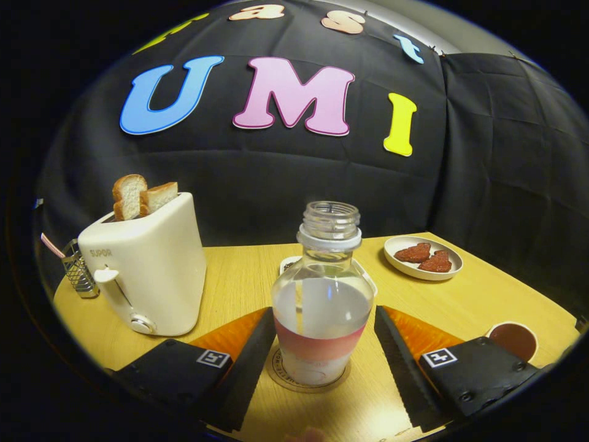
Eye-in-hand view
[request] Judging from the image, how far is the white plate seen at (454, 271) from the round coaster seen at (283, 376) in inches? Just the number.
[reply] 16.1
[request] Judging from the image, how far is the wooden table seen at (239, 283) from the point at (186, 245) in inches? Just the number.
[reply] 4.8
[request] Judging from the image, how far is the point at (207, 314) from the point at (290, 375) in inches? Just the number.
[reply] 6.1
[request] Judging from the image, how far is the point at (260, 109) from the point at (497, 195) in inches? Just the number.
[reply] 41.0
